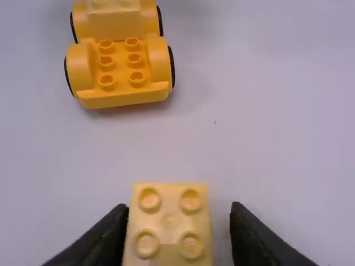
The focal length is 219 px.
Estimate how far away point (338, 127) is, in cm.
13.9
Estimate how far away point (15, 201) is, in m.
0.106
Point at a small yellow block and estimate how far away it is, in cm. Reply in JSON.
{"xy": [169, 227], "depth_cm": 7.9}
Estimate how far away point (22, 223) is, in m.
0.101
